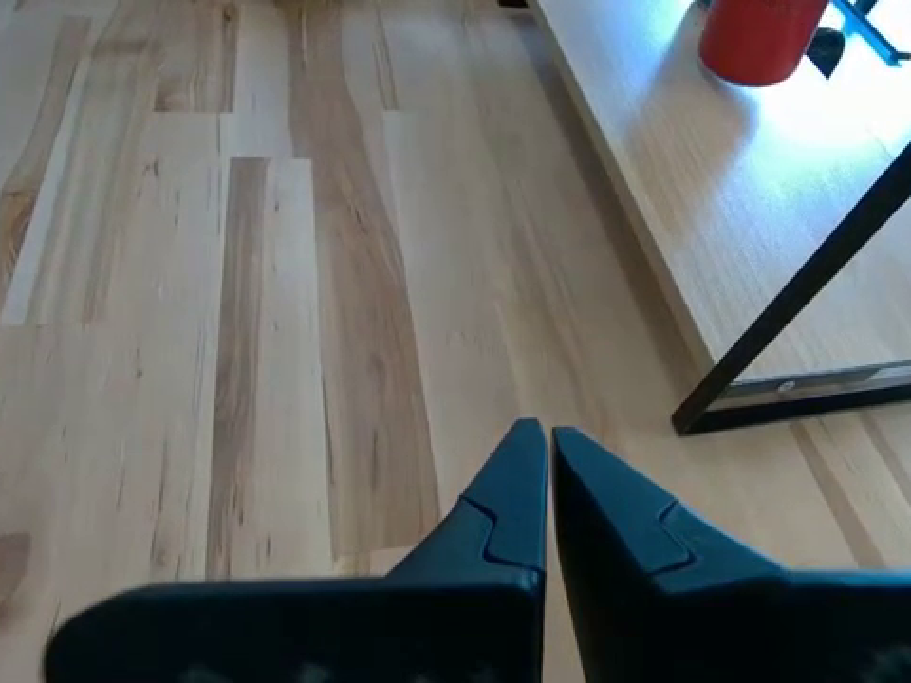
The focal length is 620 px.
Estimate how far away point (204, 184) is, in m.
0.328
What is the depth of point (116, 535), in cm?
22.1
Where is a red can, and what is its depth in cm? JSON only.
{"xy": [760, 31], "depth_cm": 37.1}
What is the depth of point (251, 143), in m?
0.353
